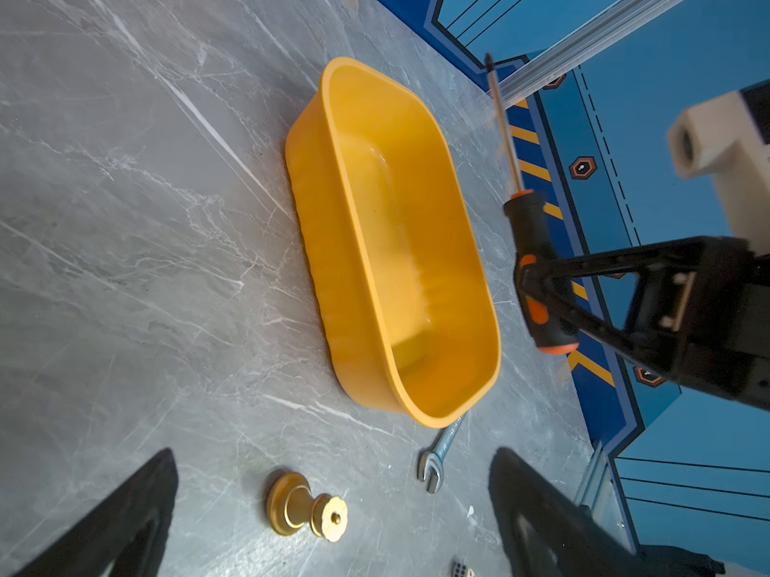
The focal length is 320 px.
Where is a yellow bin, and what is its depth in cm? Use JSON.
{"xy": [403, 295], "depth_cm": 31.7}
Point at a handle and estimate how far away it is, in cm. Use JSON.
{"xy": [554, 335], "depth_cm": 20.1}
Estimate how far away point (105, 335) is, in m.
0.153
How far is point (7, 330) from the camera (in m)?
0.131
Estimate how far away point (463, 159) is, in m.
0.514
